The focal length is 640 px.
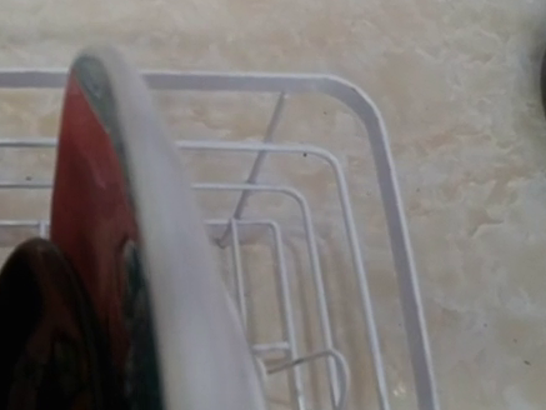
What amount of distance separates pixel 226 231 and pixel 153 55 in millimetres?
115

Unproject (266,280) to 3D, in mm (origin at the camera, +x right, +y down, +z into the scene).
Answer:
(-3, 38, 319)

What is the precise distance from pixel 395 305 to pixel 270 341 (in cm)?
7.1

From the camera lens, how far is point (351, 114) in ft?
1.24

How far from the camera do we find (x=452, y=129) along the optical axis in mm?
394

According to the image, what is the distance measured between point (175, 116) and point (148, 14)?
7.5 centimetres

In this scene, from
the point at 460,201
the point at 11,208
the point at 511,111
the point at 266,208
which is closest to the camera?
the point at 11,208

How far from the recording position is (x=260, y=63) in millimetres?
377

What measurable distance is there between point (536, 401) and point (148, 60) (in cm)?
28.9

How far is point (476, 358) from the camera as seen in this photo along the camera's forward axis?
33.1cm

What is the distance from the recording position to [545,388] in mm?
334

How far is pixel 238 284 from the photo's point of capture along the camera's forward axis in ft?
1.03

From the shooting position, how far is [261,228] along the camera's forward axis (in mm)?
331

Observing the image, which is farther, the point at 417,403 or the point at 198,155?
the point at 198,155

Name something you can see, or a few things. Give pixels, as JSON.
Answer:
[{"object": "red plate", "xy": [85, 188]}]

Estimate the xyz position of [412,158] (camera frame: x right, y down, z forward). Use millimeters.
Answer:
(83, -28, 376)

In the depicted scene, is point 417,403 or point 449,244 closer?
point 417,403

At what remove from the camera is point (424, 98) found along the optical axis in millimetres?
399
